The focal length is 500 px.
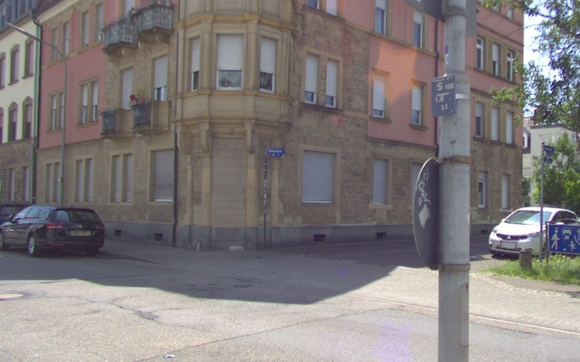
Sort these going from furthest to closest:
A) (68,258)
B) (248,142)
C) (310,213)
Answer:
(310,213) → (248,142) → (68,258)

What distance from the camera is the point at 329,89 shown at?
60.3ft

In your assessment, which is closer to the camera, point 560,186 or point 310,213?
point 310,213

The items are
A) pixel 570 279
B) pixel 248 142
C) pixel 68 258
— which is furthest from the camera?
pixel 248 142

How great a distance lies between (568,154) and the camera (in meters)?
29.5

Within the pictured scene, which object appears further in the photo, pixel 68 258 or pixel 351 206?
pixel 351 206

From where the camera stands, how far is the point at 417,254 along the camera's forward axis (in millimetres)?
14860

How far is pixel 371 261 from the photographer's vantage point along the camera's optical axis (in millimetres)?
13013

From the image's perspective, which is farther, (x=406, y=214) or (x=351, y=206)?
(x=406, y=214)

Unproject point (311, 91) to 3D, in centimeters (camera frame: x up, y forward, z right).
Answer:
(316, 1820, 82)

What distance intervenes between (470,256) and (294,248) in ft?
18.4

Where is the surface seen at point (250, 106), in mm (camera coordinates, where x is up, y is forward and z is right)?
(2244, 15752, -1196)

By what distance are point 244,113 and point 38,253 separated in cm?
697

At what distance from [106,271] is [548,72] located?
11699 millimetres

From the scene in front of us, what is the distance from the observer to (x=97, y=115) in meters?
22.4

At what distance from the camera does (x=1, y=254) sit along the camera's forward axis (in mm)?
15095

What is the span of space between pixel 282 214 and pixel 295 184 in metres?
1.12

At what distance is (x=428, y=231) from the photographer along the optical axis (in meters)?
21.4

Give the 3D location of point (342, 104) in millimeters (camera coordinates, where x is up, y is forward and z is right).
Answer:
(2748, 18547, 1970)

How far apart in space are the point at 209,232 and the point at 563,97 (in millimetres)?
10845

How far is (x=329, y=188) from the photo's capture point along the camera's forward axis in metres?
18.4

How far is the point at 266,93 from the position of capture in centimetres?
1597

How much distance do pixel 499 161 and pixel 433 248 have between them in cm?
1089
